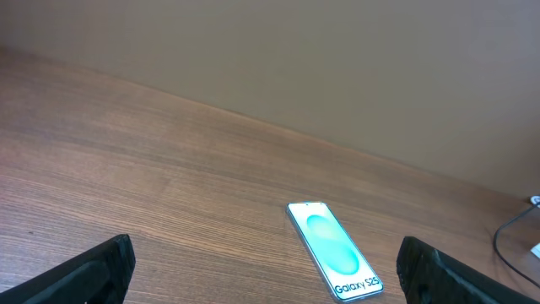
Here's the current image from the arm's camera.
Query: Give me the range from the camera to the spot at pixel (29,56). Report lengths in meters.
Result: 0.546
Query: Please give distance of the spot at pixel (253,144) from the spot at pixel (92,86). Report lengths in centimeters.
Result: 32.9
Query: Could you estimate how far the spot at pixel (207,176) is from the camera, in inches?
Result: 15.7
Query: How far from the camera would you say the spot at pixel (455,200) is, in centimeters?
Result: 60.4
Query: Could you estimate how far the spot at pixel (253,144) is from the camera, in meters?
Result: 0.527
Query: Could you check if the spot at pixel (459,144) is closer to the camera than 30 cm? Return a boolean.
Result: False
